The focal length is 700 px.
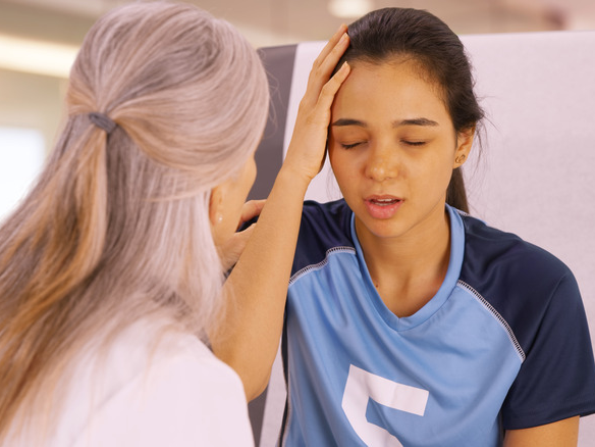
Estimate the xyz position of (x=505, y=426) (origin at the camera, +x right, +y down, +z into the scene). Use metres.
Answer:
(0.26, 0.26, 0.88)

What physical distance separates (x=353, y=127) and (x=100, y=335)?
0.48 m

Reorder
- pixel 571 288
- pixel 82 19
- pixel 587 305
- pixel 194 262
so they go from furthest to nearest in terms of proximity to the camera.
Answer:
pixel 82 19, pixel 587 305, pixel 571 288, pixel 194 262

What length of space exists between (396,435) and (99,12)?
7.80 feet

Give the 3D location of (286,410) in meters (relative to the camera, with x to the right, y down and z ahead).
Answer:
(-0.02, 0.27, 1.03)

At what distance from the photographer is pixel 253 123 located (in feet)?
2.24

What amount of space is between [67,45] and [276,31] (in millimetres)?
823

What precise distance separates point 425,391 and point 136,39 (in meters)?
0.56

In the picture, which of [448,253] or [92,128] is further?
[448,253]

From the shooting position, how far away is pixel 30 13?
8.71 feet

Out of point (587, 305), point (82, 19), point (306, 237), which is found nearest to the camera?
point (306, 237)

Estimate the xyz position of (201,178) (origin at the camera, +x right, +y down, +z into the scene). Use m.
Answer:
(-0.09, -0.04, 0.64)

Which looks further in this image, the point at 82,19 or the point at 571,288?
the point at 82,19

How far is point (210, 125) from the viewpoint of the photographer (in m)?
0.64

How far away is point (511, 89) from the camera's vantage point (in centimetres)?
132

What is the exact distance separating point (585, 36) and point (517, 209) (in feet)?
1.12

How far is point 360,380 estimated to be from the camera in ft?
3.10

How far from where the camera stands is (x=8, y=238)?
63 centimetres

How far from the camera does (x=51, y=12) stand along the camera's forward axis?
2689 mm

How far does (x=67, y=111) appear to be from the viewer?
2.14ft

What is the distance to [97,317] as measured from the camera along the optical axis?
1.88 feet

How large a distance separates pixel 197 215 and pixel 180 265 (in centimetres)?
5
